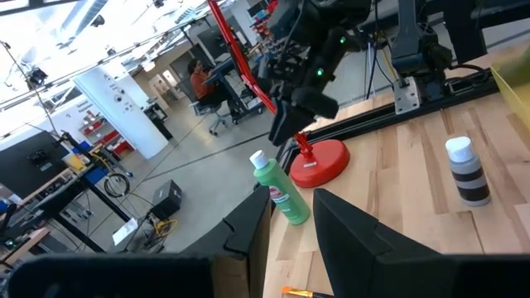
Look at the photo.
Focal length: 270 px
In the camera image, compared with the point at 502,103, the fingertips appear lower.
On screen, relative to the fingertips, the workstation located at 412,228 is lower.
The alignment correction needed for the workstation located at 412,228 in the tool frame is 19.8 cm right and 18.0 cm down.
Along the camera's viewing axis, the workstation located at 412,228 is 38.3 cm out.
